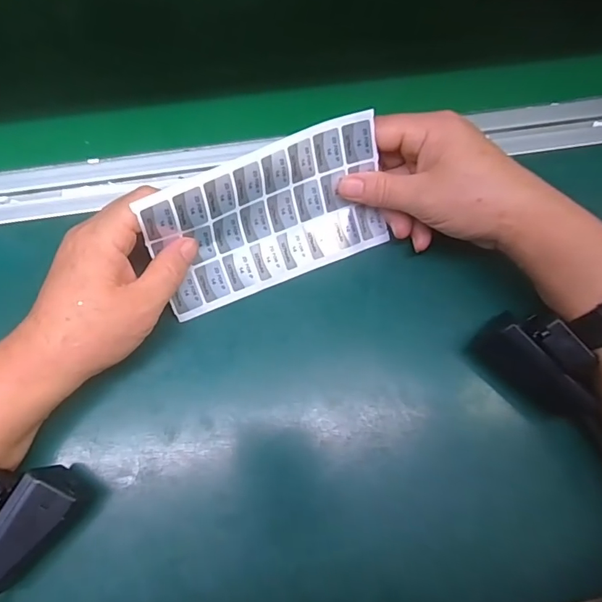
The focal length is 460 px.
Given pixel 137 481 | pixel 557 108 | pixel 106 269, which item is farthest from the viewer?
pixel 557 108

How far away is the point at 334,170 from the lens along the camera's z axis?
309 mm

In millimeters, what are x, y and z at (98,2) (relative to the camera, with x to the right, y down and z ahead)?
(-171, -249, 376)

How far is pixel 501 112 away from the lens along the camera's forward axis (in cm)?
38.2

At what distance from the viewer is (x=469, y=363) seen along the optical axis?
1.018ft

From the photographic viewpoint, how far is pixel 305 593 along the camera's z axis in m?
0.258

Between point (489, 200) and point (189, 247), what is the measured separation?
6.98 inches

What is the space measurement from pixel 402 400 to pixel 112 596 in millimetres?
209

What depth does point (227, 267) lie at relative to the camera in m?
0.301

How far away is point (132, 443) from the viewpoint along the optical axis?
272mm

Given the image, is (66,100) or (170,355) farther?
(66,100)

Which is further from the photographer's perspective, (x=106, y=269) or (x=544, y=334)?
(x=544, y=334)

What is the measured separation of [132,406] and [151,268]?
0.091 m

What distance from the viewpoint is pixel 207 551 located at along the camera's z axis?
0.853 ft

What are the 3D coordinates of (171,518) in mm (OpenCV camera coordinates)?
(-78, 130, 262)

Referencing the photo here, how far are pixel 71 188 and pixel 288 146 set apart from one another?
164mm

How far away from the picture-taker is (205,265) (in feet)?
0.967

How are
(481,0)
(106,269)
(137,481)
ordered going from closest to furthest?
(106,269), (137,481), (481,0)

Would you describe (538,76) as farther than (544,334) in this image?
Yes

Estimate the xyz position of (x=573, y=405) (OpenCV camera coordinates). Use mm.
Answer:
(166, 65, 295)

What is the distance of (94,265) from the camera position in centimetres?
23.2

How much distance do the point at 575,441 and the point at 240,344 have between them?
0.222 m

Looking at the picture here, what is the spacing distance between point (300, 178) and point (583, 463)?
25.6 cm
